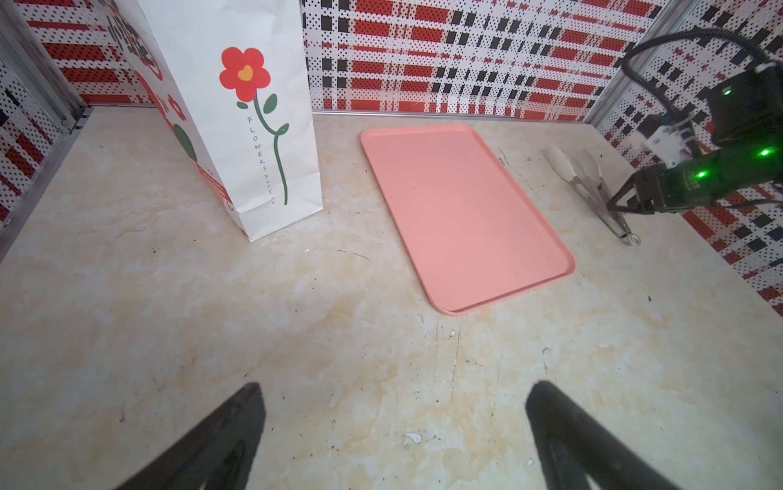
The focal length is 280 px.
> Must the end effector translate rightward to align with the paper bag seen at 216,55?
No
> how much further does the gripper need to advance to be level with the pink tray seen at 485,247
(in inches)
About 12.8 inches
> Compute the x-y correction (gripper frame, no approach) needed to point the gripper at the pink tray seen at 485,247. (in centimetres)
Right 14.6 centimetres, down 11.5 centimetres
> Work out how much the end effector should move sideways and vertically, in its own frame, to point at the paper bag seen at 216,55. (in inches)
Left 5.4 inches, up 4.5 inches
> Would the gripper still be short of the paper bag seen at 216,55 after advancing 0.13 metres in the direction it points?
Yes
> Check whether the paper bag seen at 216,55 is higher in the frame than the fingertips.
Yes
